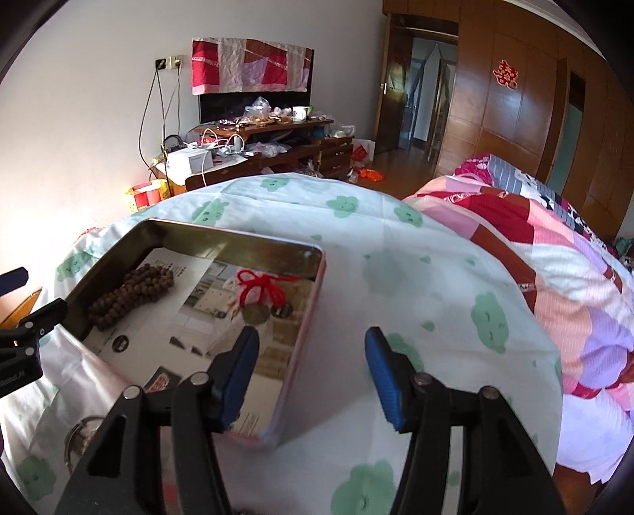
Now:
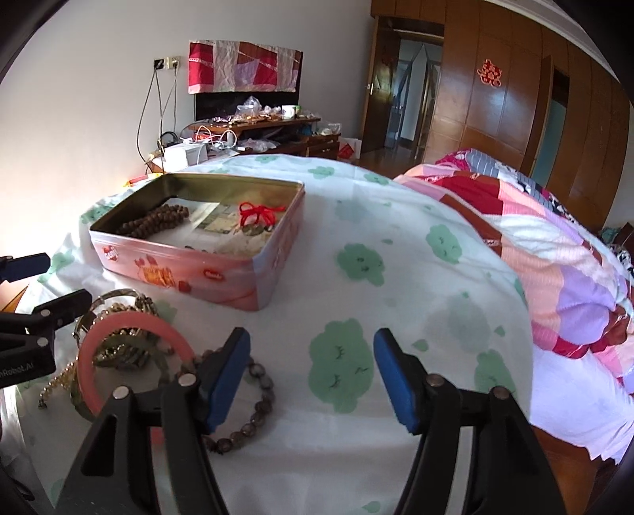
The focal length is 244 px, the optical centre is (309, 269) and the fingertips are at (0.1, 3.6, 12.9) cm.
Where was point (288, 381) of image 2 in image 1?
out of view
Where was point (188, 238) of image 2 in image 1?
[173, 323]
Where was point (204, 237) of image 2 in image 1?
[194, 323]
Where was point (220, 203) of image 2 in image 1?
[214, 260]
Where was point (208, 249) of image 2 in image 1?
[200, 346]
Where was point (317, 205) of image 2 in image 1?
[339, 262]
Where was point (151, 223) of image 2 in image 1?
[127, 299]
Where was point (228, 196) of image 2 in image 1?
[223, 251]
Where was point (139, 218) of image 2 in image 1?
[114, 288]
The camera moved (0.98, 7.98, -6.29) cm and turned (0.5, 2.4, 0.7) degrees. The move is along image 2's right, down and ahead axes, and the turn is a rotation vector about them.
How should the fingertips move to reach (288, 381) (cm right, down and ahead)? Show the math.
Match in image 1: out of view, so can't triangulate
Estimated depth ≈ 13.3 cm
Right of the camera ≈ -1.2 cm
Down from the camera ≈ 6.6 cm
Offset = (right, down, depth) − fingertips = (-1.2, 6.6, 13.3) − (0.1, 3.6, 12.9) = (-1.3, 3.0, 0.4) cm
If I closed now, would that point be between the fingertips? no
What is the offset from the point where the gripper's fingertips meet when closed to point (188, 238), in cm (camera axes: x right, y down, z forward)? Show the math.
Match in image 1: (173, 323)
Lens distortion: too large to triangulate
Estimated depth ≈ 23.3 cm
Right of the camera ≈ -12.8 cm
Down from the camera ≈ -3.4 cm
Offset = (right, down, depth) − fingertips = (-12.8, -3.4, 23.3) − (0.1, 3.6, 12.9) = (-12.9, -7.0, 10.4) cm
If I closed now, would that point be between the fingertips? no
